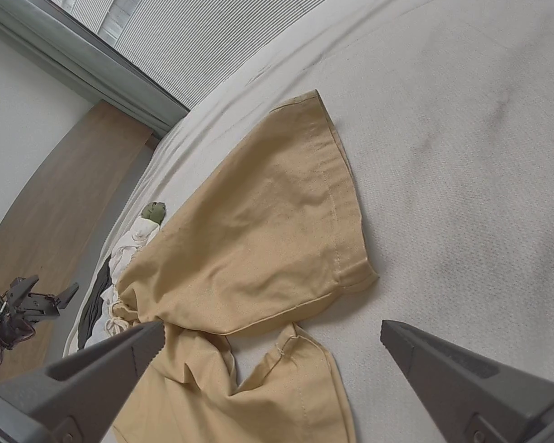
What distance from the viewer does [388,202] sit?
0.526ft

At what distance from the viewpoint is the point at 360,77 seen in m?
0.258

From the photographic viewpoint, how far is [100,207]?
95.7cm

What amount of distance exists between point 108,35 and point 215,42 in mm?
654

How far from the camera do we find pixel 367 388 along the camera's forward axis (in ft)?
0.366

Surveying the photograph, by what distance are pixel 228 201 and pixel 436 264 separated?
8.07 inches

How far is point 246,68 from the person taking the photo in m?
0.797

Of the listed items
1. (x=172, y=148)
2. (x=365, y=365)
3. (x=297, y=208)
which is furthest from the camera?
(x=172, y=148)

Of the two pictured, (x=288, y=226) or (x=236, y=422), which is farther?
(x=288, y=226)

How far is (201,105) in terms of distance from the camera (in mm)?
1039

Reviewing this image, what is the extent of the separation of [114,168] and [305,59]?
44.47 inches

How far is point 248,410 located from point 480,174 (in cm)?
21.1

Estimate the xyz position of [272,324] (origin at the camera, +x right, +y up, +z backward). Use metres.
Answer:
(-0.003, -0.077, -0.169)

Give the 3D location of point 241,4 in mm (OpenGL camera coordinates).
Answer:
(-161, 1000, -818)

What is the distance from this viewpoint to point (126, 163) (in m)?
1.122

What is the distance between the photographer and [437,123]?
157mm

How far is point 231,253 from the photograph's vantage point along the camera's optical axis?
248 millimetres

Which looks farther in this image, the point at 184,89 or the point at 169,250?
the point at 184,89

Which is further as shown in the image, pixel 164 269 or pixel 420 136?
pixel 164 269

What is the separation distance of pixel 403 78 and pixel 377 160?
11.3 centimetres

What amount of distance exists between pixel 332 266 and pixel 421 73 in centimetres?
21.4

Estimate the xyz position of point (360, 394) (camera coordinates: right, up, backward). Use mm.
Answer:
(47, -98, -112)

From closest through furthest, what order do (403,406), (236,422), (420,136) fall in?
(403,406) → (236,422) → (420,136)
